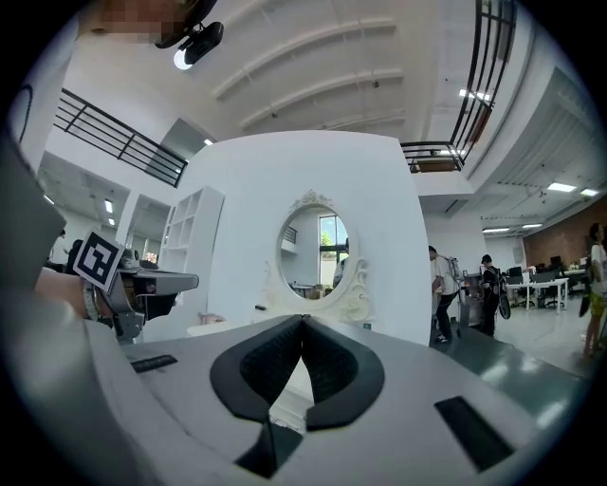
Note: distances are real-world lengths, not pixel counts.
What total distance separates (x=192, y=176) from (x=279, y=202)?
8.205 feet

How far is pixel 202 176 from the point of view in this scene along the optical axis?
1.922 metres

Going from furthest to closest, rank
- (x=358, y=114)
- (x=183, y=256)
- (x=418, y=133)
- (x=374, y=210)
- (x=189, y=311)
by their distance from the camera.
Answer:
(x=358, y=114)
(x=418, y=133)
(x=183, y=256)
(x=189, y=311)
(x=374, y=210)

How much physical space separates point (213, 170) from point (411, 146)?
3.735m

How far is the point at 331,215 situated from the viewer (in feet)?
2.756

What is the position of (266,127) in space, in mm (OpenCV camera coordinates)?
(-1277, -4041, 4176)

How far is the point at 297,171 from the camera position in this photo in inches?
41.20

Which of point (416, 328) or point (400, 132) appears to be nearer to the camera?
point (416, 328)

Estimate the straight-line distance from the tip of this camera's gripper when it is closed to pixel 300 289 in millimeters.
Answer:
739

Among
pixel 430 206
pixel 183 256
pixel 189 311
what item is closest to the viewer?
pixel 189 311

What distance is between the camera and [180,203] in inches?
57.76

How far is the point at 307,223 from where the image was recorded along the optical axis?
35.37 inches

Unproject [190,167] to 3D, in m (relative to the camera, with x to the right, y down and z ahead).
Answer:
(-2.548, -1.684, 2.511)

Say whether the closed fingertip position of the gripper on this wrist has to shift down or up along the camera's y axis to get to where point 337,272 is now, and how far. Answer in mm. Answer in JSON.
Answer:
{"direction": "down", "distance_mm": 112}

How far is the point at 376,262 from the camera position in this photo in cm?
68.3

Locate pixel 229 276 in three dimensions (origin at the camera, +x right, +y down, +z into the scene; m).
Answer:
(-0.597, 0.282, 1.076)

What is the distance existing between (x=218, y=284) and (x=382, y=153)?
1652mm

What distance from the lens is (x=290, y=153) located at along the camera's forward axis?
1.141 metres

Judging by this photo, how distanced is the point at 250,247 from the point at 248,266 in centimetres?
14.3

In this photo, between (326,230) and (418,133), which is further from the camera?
(418,133)

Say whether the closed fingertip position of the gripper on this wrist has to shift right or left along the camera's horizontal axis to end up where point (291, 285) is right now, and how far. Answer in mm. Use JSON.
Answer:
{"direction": "left", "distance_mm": 63}

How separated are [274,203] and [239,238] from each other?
1.353 ft

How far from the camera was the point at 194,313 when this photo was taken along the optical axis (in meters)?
1.038

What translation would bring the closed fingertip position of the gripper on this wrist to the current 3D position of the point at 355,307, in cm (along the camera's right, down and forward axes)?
(25.1, 25.2, 51.0)

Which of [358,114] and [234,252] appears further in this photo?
[358,114]

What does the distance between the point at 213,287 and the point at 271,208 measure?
888 mm

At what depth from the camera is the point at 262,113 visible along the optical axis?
3689 mm
